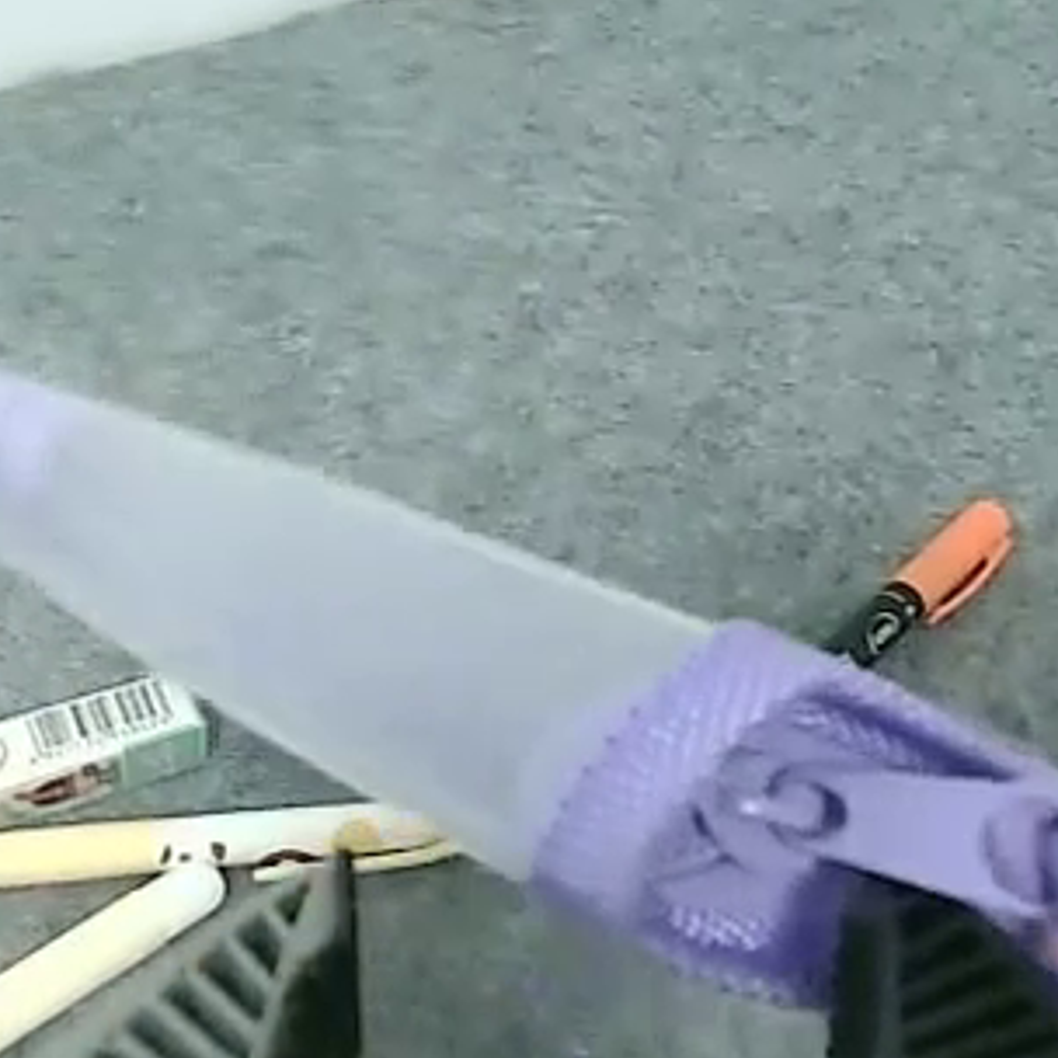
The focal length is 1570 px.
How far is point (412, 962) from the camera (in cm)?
31.0
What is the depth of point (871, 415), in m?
0.420
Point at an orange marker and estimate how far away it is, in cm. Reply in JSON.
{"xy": [927, 579], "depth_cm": 37.4}
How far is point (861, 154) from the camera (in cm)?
48.9
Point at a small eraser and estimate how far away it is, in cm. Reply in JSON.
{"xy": [57, 753], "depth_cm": 31.1}
